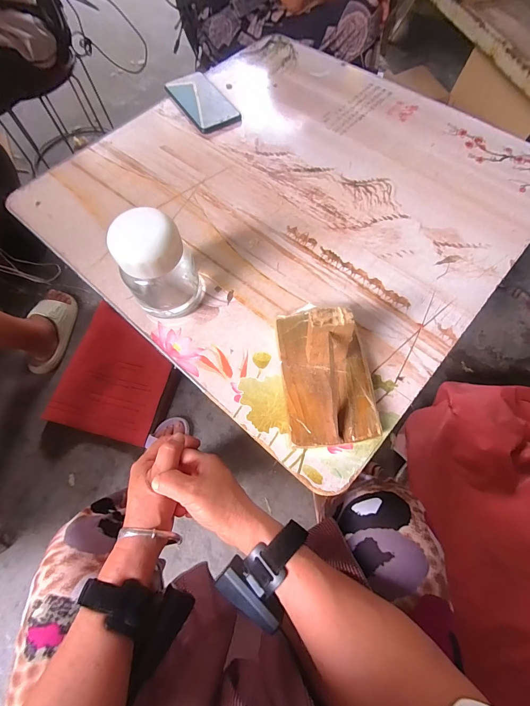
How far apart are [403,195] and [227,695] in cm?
61.6

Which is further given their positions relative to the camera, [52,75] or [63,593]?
[52,75]

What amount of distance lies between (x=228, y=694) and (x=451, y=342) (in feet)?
1.40

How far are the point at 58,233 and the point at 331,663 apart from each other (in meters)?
0.56

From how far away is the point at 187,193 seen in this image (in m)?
0.48

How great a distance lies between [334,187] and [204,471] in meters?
0.41

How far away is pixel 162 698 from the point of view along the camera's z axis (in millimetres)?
316

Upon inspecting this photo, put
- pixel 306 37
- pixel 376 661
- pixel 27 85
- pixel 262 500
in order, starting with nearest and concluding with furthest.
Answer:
1. pixel 376 661
2. pixel 262 500
3. pixel 306 37
4. pixel 27 85

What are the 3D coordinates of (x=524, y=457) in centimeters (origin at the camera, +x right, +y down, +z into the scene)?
(49.2, 19.9, 62.9)

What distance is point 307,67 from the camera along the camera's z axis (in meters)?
0.59

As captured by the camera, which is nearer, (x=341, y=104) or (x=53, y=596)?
(x=53, y=596)

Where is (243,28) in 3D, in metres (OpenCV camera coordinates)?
(-0.056, -0.840, 0.858)

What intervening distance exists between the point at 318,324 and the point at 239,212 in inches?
10.17

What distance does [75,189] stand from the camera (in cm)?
48.4

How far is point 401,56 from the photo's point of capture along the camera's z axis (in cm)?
144.9

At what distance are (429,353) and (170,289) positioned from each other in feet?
0.98

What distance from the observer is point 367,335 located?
38.0 centimetres

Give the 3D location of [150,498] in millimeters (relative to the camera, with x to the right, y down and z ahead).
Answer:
(-113, 143, 326)

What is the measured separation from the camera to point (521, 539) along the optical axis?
50.8 cm

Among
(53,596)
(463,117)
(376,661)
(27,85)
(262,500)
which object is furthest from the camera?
(27,85)

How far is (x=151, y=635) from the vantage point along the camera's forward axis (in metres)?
0.30

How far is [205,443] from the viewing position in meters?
0.82

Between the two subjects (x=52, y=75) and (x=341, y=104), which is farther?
(x=52, y=75)
